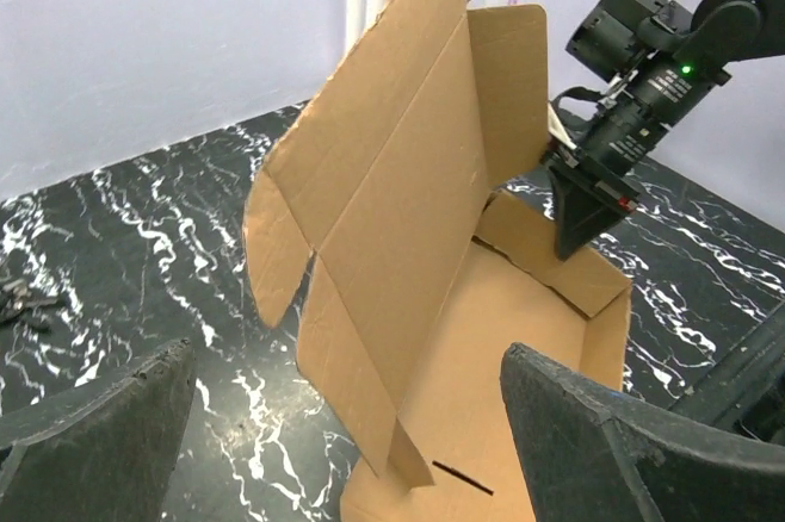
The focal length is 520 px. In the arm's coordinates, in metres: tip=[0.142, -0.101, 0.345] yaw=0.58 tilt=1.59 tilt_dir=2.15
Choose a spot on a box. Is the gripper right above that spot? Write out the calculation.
Box: at (443, 285)
Spot straight below the gripper: below the picture
Offset right in the picture ≈ 0.087 m
Offset up in the picture ≈ 0.201 m
Picture right, in the arm's axes = (cos(yaw), sin(yaw)) = (cos(0.58), sin(0.58)) = (0.836, 0.548)
Picture up, in the arm's axes = (-sin(yaw), cos(yaw)) = (-0.548, 0.836)
Move = offset right × picture right + offset up × picture up = 0.087 × (0.836, 0.548) + 0.201 × (-0.548, 0.836) = (-0.037, 0.216) m
Target = tip + move = (0.142, -0.101) + (-0.037, 0.216) = (0.105, 0.115) m
Distance to move = √((-0.037)² + 0.216²) = 0.219 m
Lined up (within 0.02 m)? 0.219 ≥ 0.02, so no
